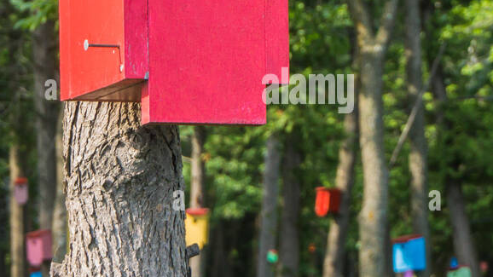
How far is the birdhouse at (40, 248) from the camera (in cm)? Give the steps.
Endpoints: (38, 229), (38, 267)
Real size ≈ 38.3 cm
Size in the image = 267 − 229 = 38 px
Focal length ≈ 1170 px
Distance from the camera = focal length × real size / size in the image = 1170 × 38.3 / 38 = 1179.2 cm
